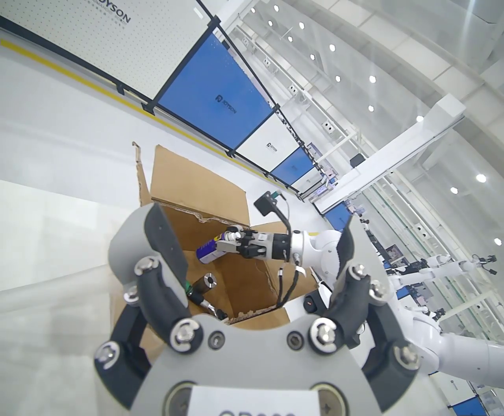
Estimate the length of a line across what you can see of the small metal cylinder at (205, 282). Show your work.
Actual size ≈ 5.7 cm
Edge pixels: (194, 290), (214, 277)
Apparent size = √((214 - 194)² + (290 - 277)²) = 24 px
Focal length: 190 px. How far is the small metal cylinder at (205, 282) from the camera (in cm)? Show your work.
Depth = focal length · actual size / apparent size = 190 · 5.7 / 24 = 45.1 cm
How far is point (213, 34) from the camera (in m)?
1.743
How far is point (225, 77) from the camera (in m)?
2.144
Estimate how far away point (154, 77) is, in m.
1.810
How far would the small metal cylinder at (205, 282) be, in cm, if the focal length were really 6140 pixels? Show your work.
Depth = focal length · actual size / apparent size = 6140 · 5.7 / 24 = 1458.2 cm
